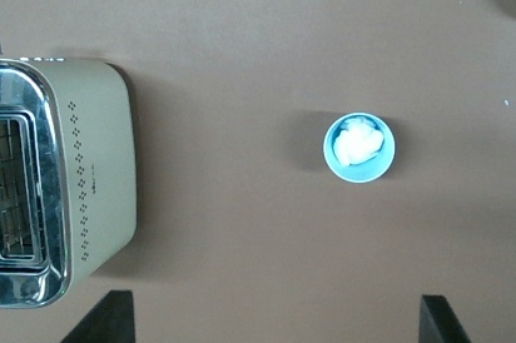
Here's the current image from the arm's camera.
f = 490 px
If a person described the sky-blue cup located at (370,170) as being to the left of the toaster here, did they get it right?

No

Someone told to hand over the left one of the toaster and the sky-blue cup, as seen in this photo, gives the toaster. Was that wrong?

No

